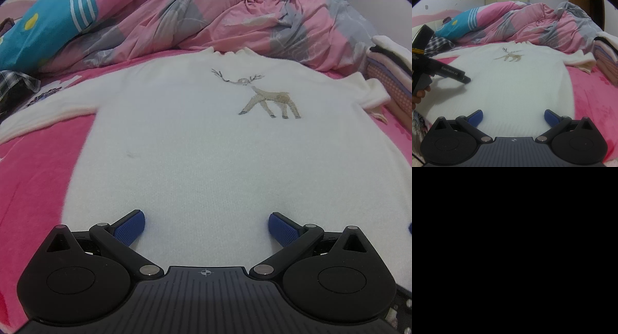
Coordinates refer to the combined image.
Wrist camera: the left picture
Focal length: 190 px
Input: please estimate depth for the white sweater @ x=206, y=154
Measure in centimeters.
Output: 19 cm
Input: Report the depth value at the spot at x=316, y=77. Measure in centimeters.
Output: 36 cm
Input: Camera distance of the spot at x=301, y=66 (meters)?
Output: 0.38 m
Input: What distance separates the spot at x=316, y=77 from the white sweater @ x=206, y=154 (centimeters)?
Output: 37 cm
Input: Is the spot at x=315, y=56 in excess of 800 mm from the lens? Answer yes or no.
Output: no
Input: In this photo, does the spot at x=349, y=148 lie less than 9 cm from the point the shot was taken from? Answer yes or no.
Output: no
